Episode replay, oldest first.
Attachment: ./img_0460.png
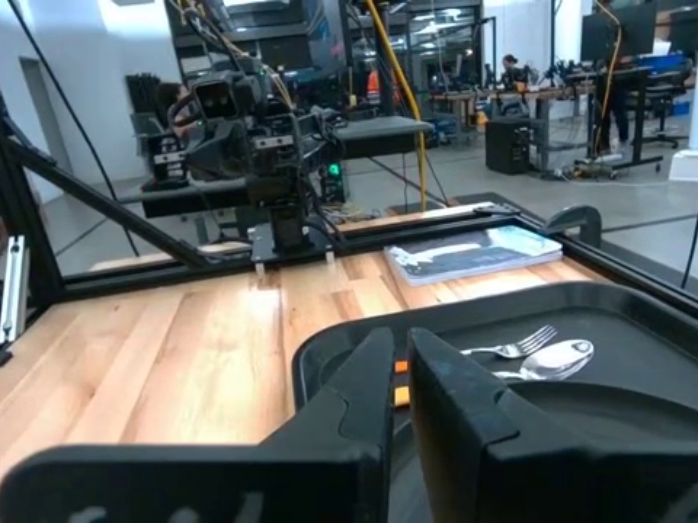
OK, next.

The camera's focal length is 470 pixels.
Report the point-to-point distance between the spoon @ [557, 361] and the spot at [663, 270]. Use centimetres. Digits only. 226.9
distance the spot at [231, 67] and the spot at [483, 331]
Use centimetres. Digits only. 43.2
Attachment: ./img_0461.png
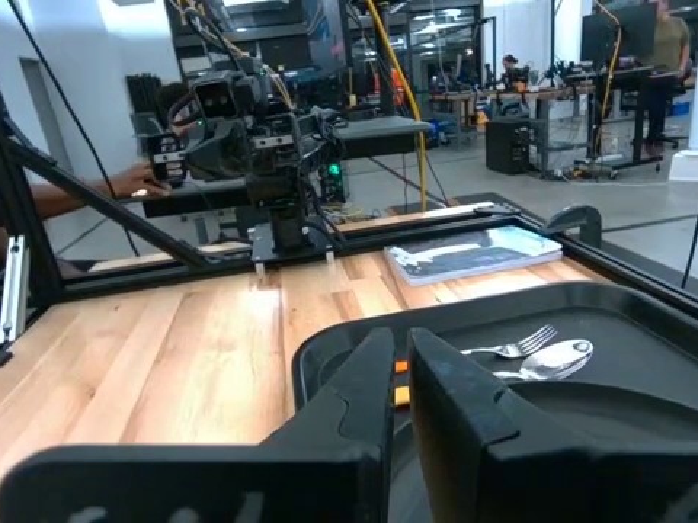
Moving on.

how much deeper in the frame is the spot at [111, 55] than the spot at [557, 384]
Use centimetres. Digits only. 441.4
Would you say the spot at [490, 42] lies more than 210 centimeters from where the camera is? yep
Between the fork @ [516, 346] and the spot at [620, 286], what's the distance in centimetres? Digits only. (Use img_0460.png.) 14.3
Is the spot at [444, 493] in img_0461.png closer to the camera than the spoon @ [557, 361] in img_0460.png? yep
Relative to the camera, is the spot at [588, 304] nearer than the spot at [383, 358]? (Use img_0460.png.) nope
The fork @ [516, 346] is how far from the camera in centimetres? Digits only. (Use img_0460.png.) 43.4
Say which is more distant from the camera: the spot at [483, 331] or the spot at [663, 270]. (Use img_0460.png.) spot at [663, 270]
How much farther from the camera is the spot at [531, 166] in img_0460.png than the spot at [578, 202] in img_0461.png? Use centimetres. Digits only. 111.0
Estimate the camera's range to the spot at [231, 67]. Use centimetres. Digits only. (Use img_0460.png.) 58.4
